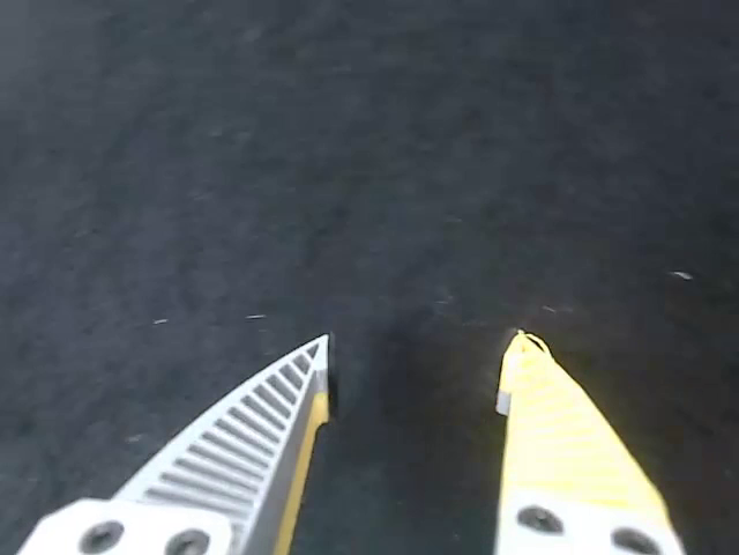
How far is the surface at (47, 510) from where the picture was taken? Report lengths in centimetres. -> approx. 15.9cm
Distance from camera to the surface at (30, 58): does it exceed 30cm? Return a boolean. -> false
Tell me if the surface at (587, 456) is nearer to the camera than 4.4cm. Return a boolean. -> false
